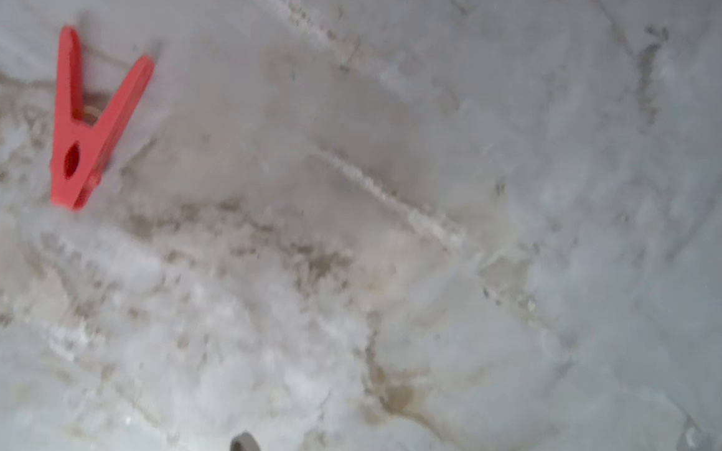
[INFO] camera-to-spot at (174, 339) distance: 15 centimetres.
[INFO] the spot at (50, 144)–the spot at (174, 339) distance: 8 centimetres.
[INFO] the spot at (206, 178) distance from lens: 15 centimetres.
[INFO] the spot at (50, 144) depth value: 13 centimetres.
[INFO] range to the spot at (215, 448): 15 centimetres.
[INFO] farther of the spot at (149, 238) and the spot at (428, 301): The spot at (428, 301).
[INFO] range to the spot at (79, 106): 13 centimetres.
